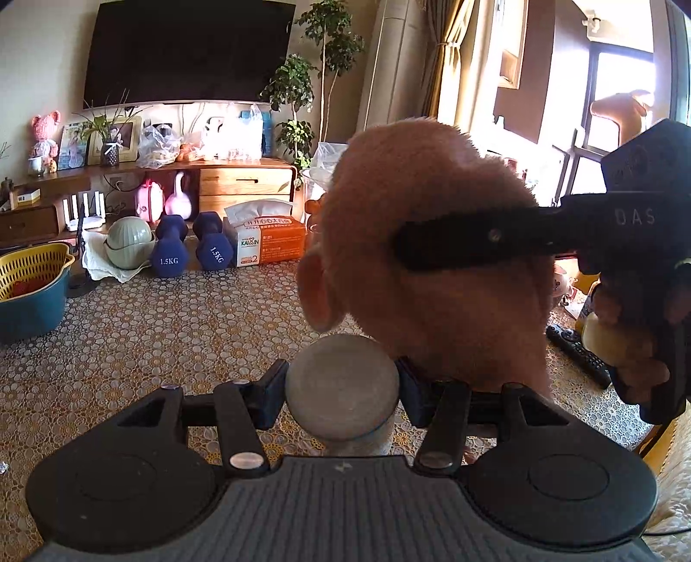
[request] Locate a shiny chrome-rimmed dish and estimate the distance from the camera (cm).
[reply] I don't see any shiny chrome-rimmed dish in this image.
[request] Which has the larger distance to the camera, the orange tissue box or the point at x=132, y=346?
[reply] The orange tissue box
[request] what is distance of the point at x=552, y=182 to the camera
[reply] Around 228.5 centimetres
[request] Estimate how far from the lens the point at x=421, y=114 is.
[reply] Around 154.6 centimetres
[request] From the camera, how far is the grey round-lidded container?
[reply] Around 12.2 centimetres
